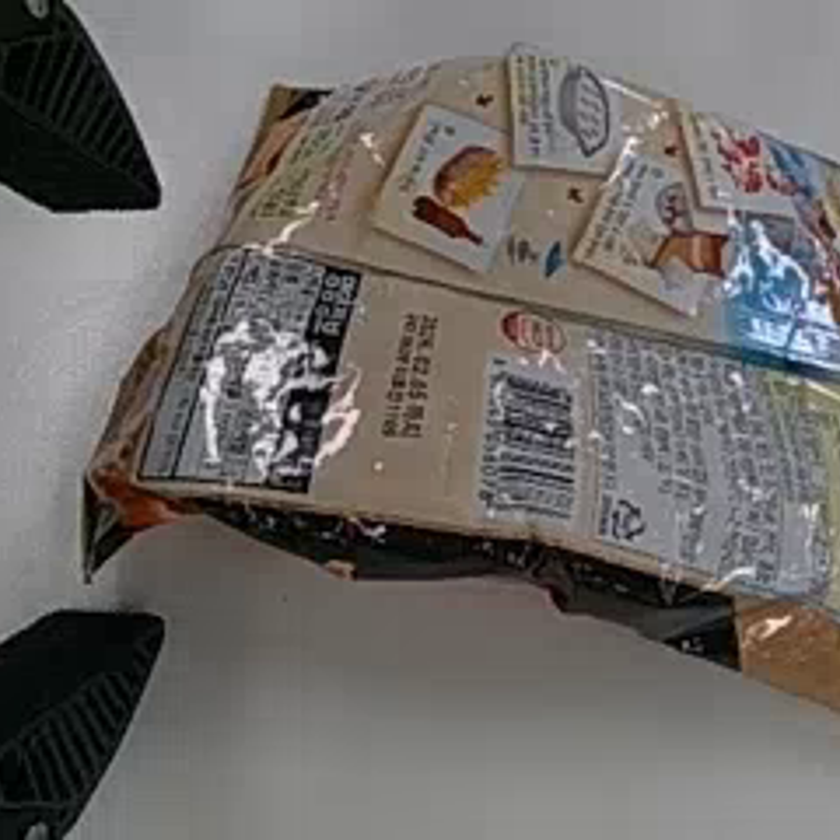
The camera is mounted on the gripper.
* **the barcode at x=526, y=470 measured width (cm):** 1.8
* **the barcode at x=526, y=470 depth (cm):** 14.9
